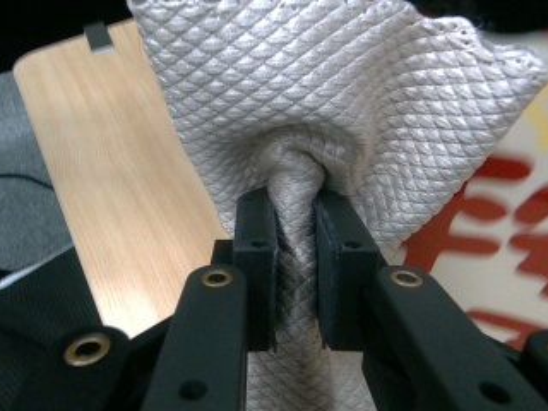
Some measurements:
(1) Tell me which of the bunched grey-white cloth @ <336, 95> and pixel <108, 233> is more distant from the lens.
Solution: Pixel <108, 233> is deeper.
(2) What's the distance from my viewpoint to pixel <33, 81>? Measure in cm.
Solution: Around 31.4 cm.
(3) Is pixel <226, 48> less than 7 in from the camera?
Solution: yes
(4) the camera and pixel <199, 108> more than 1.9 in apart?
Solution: yes
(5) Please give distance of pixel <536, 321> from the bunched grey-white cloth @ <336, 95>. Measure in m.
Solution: The distance is about 0.183 m.
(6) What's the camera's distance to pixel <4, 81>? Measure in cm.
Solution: Looks like 134.3 cm.
